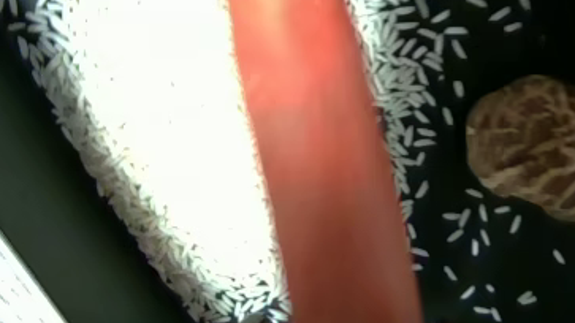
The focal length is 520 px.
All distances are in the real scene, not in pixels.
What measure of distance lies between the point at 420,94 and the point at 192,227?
8.7 centimetres

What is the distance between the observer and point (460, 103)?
0.16m

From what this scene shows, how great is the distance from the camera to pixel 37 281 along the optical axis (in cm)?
14.3

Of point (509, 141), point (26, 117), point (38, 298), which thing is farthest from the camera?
point (38, 298)

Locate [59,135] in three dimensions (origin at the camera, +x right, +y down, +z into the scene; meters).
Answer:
(-0.070, -0.008, 0.170)

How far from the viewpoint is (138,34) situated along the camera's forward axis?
0.529ft

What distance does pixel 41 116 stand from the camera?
0.551 ft

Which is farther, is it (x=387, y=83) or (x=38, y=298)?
(x=38, y=298)

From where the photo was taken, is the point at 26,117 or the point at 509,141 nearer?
the point at 509,141

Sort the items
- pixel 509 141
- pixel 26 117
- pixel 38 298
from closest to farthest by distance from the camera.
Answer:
pixel 509 141 < pixel 26 117 < pixel 38 298

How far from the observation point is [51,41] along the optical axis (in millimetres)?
163

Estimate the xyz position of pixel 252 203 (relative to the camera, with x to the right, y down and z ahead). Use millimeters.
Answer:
(-11, 14, 174)

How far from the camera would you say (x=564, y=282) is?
17.8cm

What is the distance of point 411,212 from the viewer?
0.17m

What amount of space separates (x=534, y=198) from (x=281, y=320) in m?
0.10

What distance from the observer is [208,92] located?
0.541 ft

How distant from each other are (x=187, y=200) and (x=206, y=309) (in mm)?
41

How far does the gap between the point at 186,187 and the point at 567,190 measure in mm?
120

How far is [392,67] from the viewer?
15.9 centimetres

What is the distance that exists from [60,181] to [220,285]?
6.1 centimetres

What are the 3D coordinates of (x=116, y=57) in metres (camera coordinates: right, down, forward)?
(-0.051, -0.031, 0.163)
